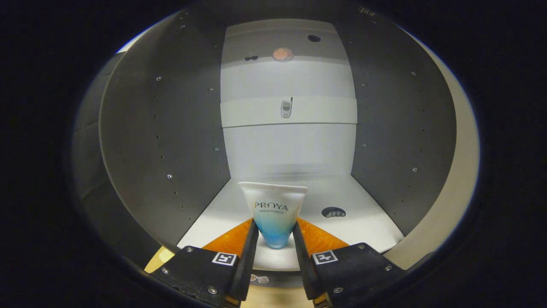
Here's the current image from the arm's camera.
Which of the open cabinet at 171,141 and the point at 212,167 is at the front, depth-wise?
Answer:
the open cabinet at 171,141
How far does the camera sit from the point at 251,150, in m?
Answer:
0.142 metres
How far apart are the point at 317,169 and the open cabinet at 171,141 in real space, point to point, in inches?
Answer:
5.3 inches
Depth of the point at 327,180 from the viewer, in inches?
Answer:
5.4 inches
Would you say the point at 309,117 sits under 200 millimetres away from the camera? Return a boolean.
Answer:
true
